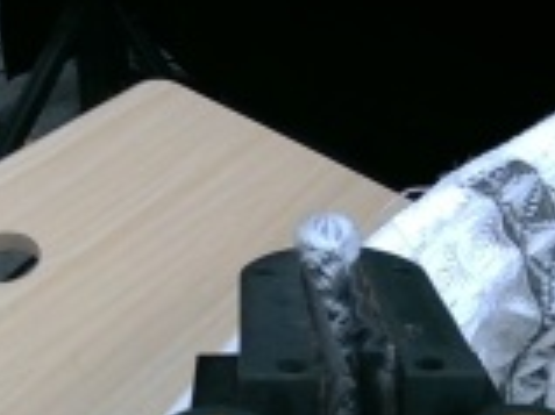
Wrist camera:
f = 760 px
As the crow flies, the surface at column 47, row 340 to the surface at column 36, row 200 is 5.3 in.
Measured from the camera, the surface at column 71, row 5 is 56.8 in away.
Comparing the surface at column 47, row 340 with the surface at column 36, row 200, the nearer to the camera is the surface at column 47, row 340.
